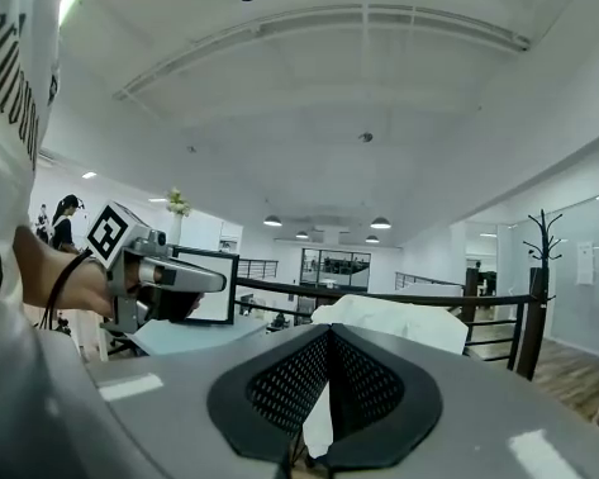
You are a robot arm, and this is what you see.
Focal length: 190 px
<question>Is the spot at pixel (418, 129) located more distant from the camera compared to the spot at pixel (248, 185)?
A: Yes B: No</question>
<answer>B</answer>
<question>Is the spot at pixel (461, 188) located more distant from the camera compared to the spot at pixel (162, 275)?
A: Yes B: No</question>
<answer>A</answer>
<question>Is the spot at pixel (348, 119) located more distant from the camera compared to the spot at pixel (508, 174)?
A: Yes B: No</question>
<answer>A</answer>
<question>What's the z-distance of the spot at pixel (419, 104) from the camera?
A: 2.11 metres B: 1.07 metres C: 4.16 metres</question>
<answer>A</answer>
